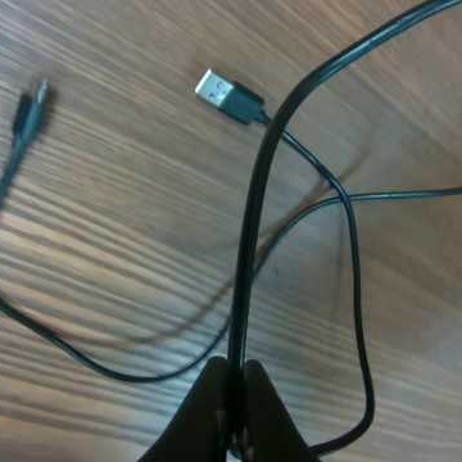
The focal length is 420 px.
Along the camera's viewing axis, the black USB plug located at (x=225, y=94) is 18.2 centimetres out.
A gripper closing on the black USB plug located at (x=225, y=94) needs an opening of about 1.4 centimetres.
In real life, the black USB plug located at (x=225, y=94) is about 3.2 centimetres long.
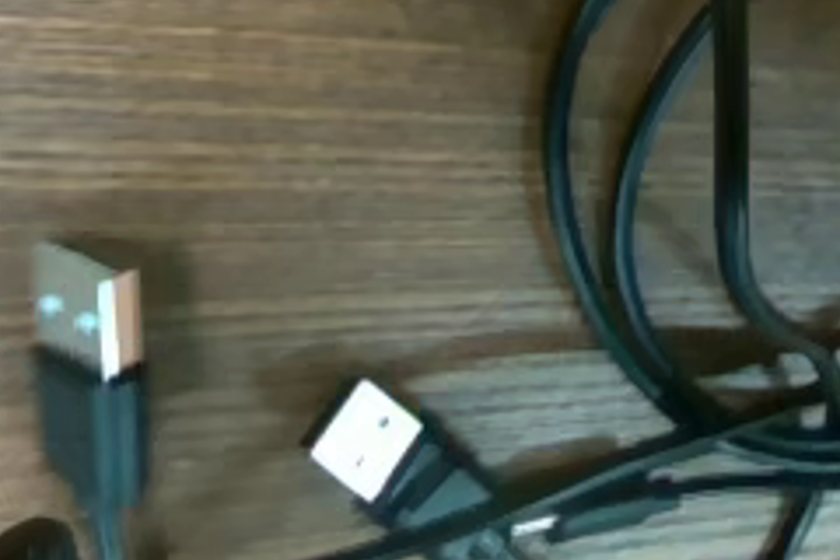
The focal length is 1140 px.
Along the camera's viewing axis, the black USB plug located at (x=89, y=376) is 12.7 centimetres out.
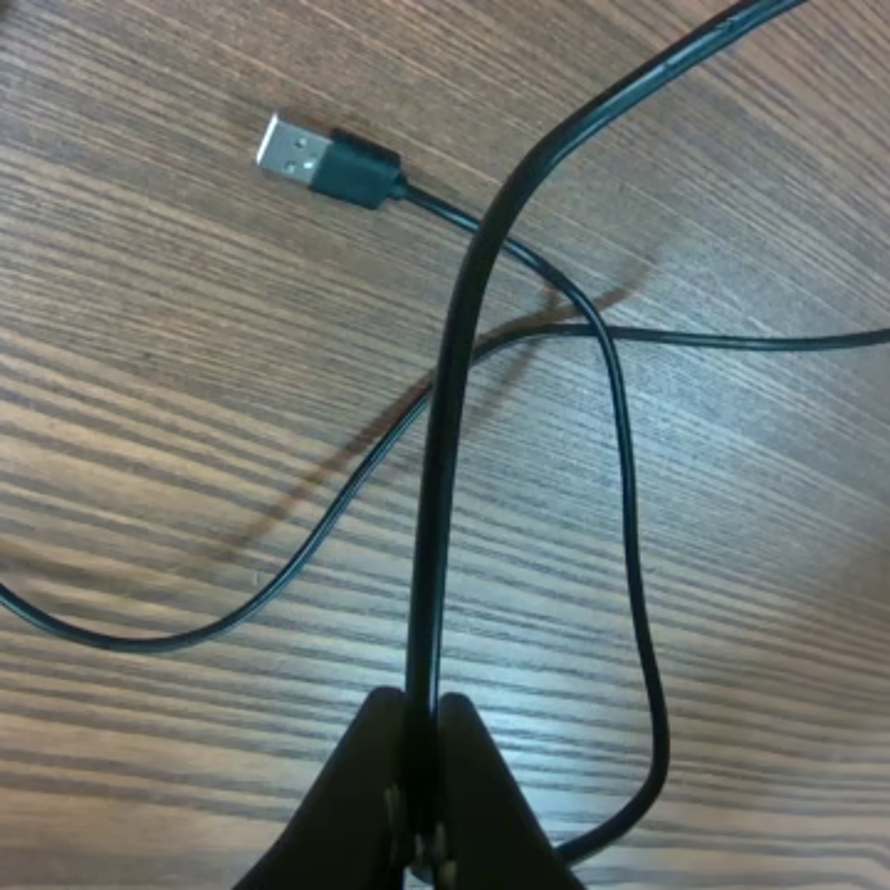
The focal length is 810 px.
Along the camera's viewing axis, the black USB plug located at (x=334, y=161) is 17.3 centimetres out.
